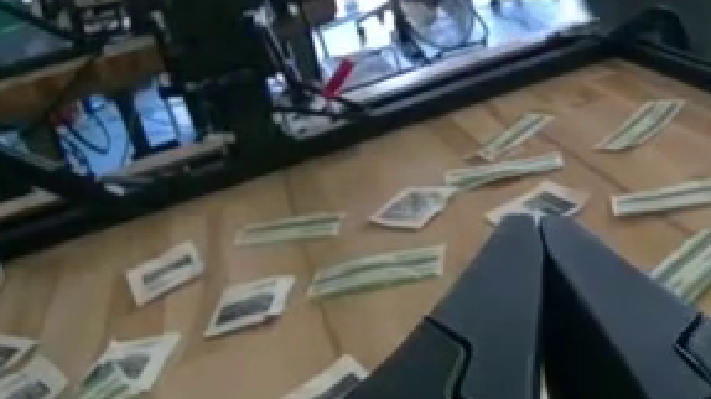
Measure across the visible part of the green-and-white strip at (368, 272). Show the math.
True span ≈ 8.6 cm
Edge pixels: (314, 283), (443, 259)
Span in the image = √((443 − 314)² + (283 − 259)²) = 131 px
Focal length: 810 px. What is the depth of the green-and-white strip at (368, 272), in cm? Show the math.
Distance = focal length × true span ÷ span in the image = 810 × 8.6 ÷ 131 = 53.2 cm
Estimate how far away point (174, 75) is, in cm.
70.5
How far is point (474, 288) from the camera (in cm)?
8.2
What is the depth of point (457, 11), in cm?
450.2
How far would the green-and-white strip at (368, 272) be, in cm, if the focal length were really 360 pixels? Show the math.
Distance = focal length × true span ÷ span in the image = 360 × 8.6 ÷ 131 = 23.6 cm
